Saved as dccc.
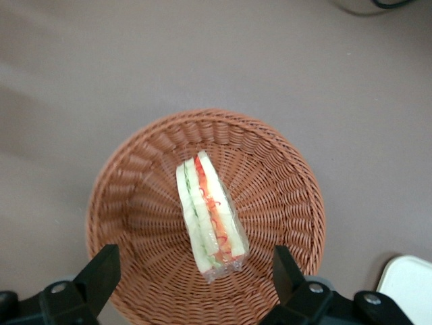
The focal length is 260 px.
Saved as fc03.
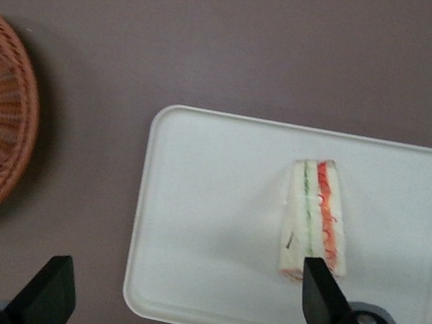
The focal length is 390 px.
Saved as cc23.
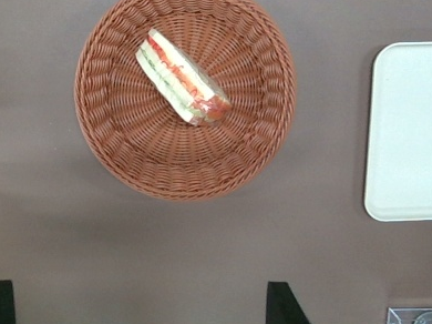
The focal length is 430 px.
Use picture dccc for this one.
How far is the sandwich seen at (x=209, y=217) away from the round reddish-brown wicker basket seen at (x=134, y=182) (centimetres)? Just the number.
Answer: 13.6
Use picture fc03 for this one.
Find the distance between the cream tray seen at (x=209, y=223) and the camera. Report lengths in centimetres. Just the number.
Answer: 48.8
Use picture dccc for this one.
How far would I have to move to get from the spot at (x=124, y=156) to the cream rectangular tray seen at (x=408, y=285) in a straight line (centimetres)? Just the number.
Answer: 44.2
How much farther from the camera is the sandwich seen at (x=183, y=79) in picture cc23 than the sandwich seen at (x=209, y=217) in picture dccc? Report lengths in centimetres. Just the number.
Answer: 24.3
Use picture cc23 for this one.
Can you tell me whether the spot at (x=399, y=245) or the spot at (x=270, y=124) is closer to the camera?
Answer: spot at (x=270, y=124)
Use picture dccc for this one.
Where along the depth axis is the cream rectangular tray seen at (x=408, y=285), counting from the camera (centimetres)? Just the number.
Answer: 38.6
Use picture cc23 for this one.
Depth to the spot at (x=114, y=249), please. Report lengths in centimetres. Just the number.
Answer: 67.1
